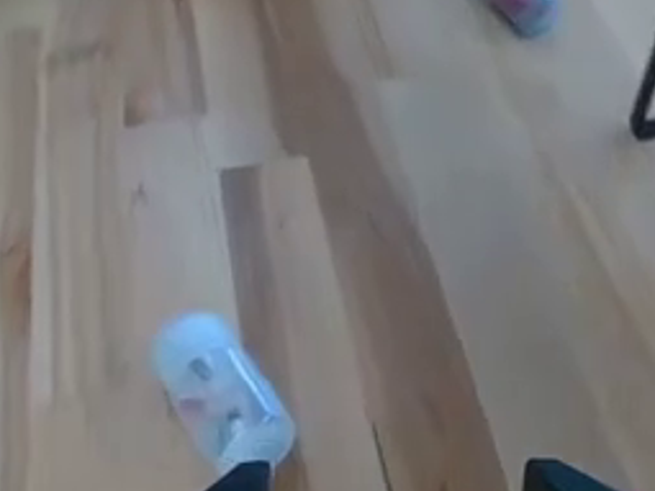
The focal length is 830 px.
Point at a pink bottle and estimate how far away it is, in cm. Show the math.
Position in the image: (227, 397)
Endpoints: (172, 322), (264, 462)
Size in the image = sqrt((264 - 172)**2 + (462 - 322)**2) = 168 px
Real size ~ 6.3 cm
Depth = focal length * real size / size in the image = 830 * 6.3 / 168 = 31.1 cm
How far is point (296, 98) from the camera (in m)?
0.427
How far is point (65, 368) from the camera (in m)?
0.339
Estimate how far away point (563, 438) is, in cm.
31.5
